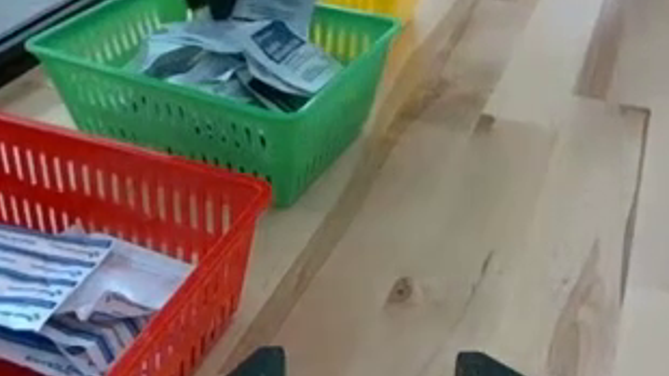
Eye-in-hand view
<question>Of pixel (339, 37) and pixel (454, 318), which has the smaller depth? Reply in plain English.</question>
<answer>pixel (454, 318)</answer>
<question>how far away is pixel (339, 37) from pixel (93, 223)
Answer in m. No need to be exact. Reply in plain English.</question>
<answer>I get 0.17 meters.</answer>
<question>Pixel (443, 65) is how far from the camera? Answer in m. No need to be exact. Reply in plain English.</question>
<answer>The depth is 0.45 meters.</answer>
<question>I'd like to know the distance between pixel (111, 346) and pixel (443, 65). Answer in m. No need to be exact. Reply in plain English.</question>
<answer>Roughly 0.30 meters.</answer>
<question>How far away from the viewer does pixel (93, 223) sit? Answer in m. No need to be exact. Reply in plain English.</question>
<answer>The camera is 0.28 meters from pixel (93, 223).</answer>
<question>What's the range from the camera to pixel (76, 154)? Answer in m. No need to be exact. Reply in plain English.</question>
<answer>I'd say 0.27 meters.</answer>
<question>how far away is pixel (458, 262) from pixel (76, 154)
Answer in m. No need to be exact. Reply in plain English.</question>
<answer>Looks like 0.16 meters.</answer>
